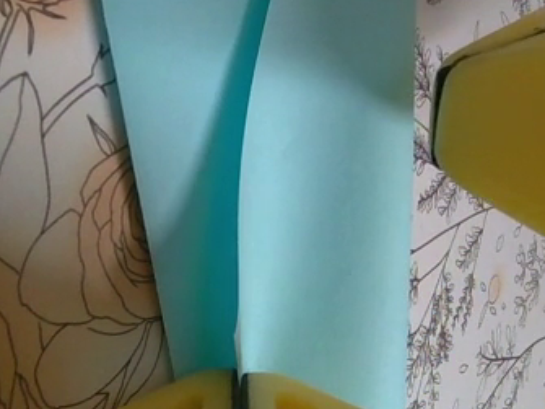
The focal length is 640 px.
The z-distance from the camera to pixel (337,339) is 11.2 centimetres.
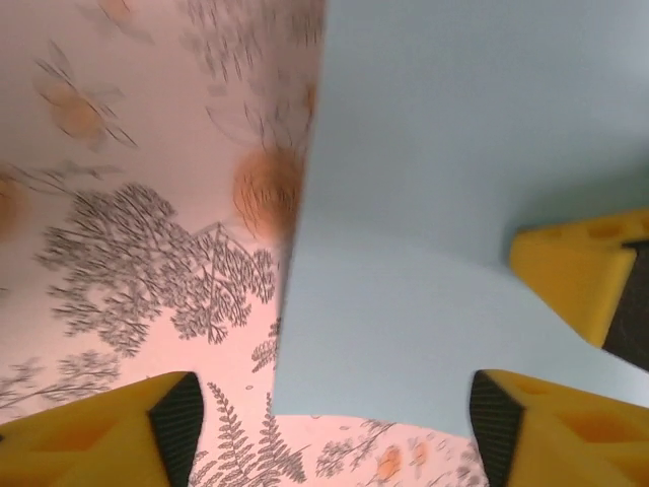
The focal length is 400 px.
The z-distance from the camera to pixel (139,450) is 6.6 centimetres.
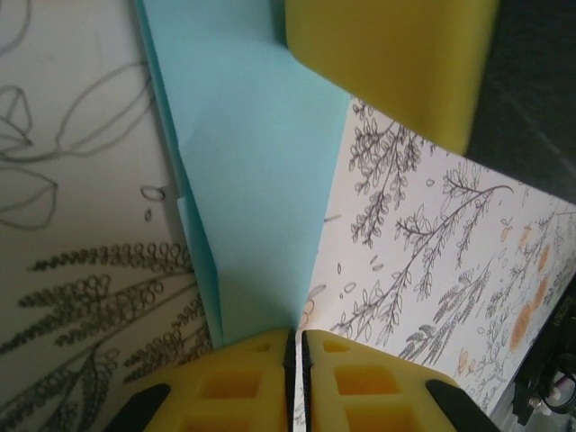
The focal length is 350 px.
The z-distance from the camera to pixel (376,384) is 7.1 centimetres.
